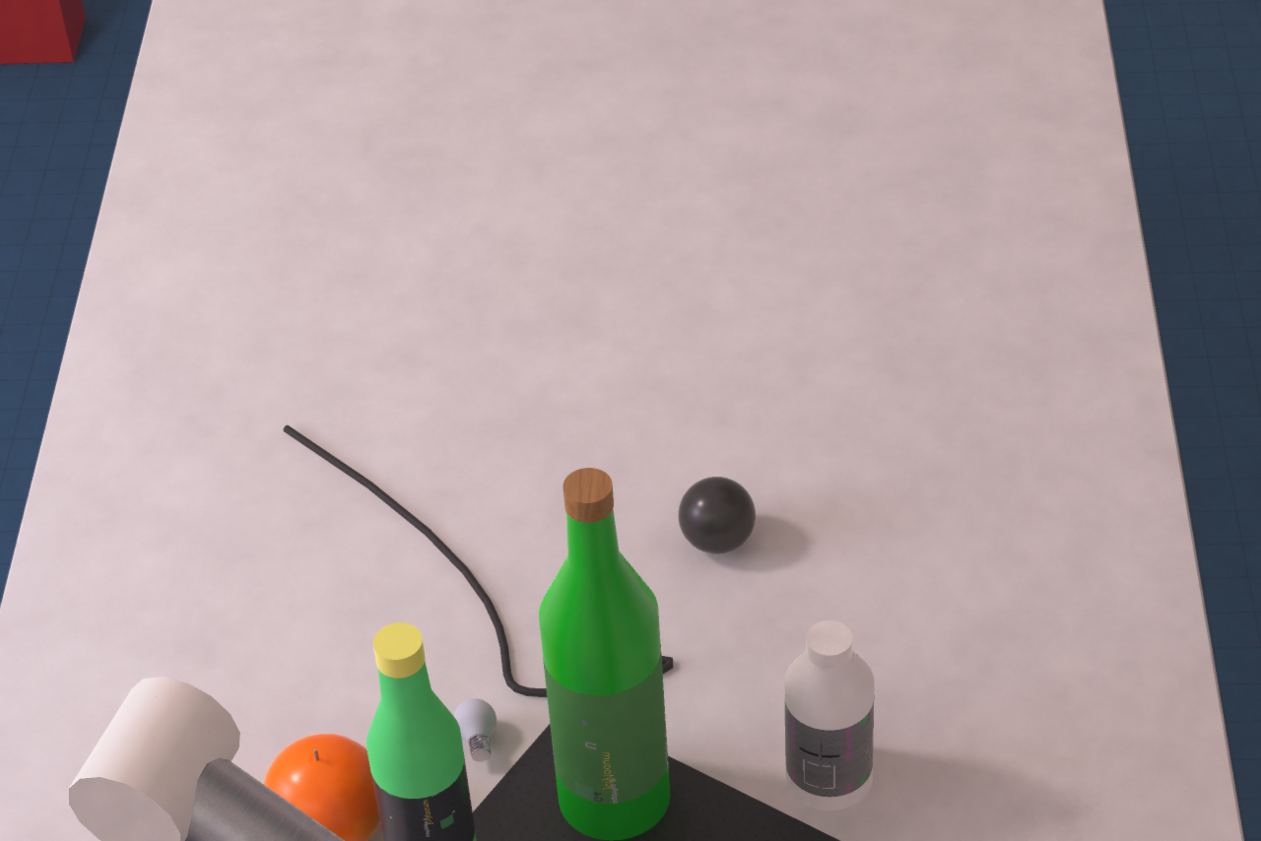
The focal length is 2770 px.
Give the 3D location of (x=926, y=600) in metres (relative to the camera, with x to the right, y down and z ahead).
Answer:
(0.213, 0.129, 1.992)

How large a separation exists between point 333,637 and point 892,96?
0.753m

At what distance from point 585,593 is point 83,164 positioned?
2.039m

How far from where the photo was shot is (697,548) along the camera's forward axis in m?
2.017

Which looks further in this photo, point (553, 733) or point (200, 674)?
point (200, 674)

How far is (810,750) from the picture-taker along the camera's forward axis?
5.976ft

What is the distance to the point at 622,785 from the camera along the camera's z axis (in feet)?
5.943

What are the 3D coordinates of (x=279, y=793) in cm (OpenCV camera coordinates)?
(-23.0, 24.4, 181.2)

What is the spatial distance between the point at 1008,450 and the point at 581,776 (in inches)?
18.76

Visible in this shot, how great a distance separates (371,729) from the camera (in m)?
1.733

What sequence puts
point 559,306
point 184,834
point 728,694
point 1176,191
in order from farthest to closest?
1. point 1176,191
2. point 559,306
3. point 728,694
4. point 184,834

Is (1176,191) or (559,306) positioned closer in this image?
(559,306)

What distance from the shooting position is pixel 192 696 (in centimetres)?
125.1

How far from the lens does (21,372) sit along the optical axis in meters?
3.299

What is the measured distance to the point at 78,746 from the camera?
1933mm

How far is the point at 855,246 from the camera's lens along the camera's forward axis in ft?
7.460

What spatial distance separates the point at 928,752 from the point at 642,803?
0.676 feet
